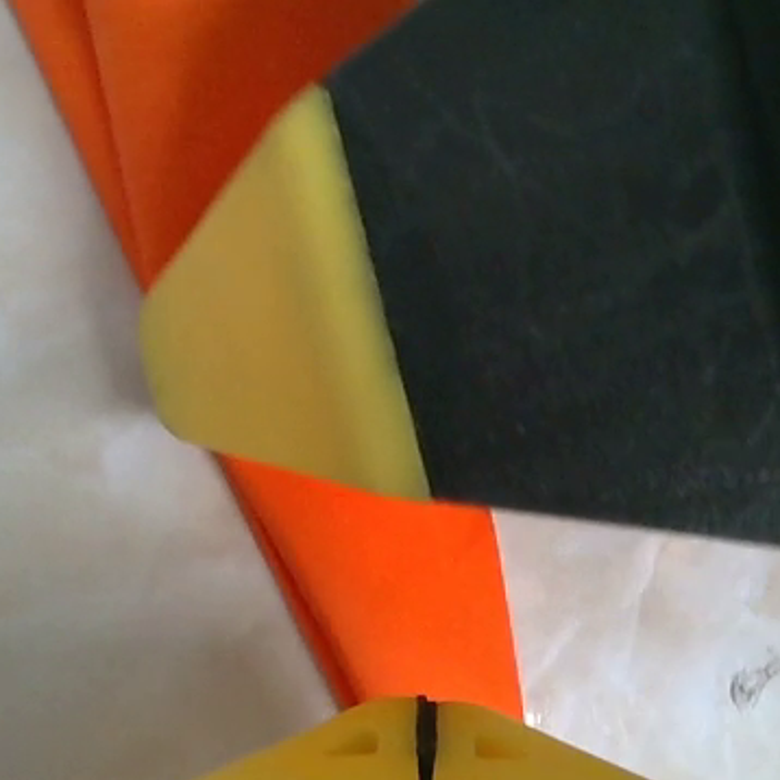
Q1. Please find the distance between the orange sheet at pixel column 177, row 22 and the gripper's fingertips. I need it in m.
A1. 0.091 m

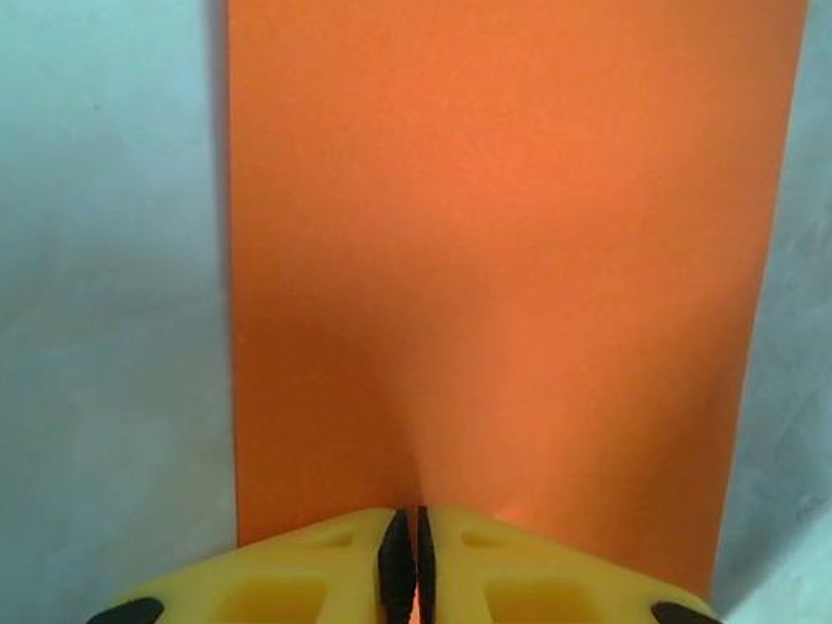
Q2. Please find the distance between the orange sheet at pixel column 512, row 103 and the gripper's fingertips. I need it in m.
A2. 0.063 m

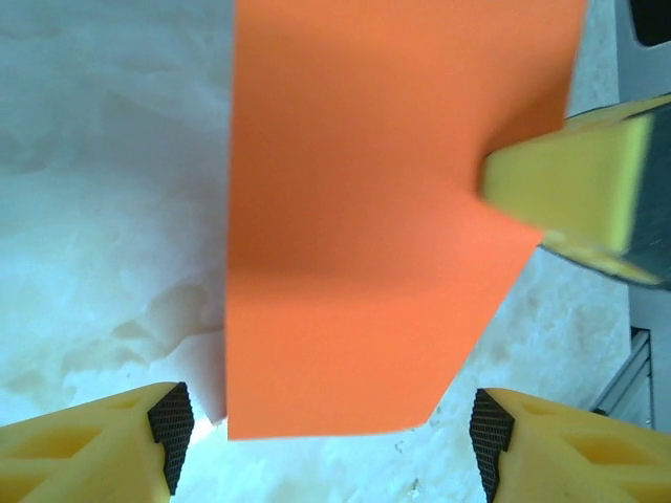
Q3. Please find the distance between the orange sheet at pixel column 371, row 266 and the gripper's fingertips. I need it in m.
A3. 0.047 m

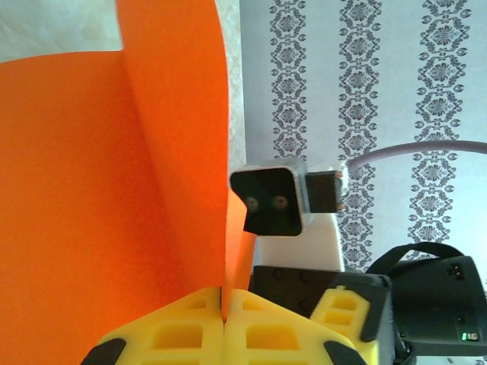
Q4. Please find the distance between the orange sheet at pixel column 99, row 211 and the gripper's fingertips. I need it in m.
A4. 0.101 m

